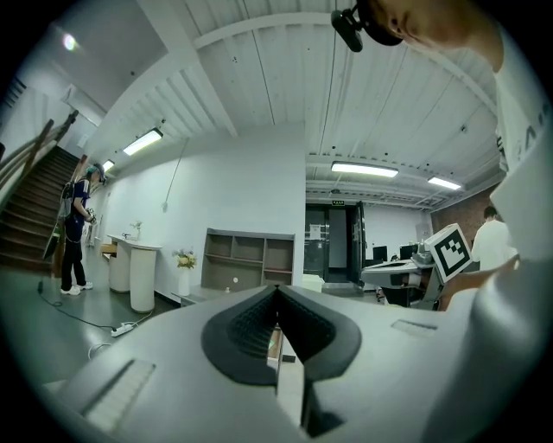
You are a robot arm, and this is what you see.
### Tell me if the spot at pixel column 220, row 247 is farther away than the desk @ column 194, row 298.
Yes.

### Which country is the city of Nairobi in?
Kenya

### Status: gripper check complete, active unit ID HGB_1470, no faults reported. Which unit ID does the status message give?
HGB_1470

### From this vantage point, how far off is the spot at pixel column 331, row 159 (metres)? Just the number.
2.06

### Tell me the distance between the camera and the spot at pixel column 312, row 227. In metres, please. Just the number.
3.65

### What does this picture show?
It shows a gripper's fisheye view of a white-walled room with stairs, shelves, desks and a few people.

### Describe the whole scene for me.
This is a wide fisheye view of an indoor room with white walls, a white ceiling and bright strip lights. A person stands near a staircase on the left, a low shelf unit and a vase of flowers are by the wall in the middle, and there are desks with monitors on the right. A gripper with dark fingers fills the bottom of the view, and part of another person is close to the camera at the upper right.

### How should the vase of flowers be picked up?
Gently, by the vase, keeping it upright.

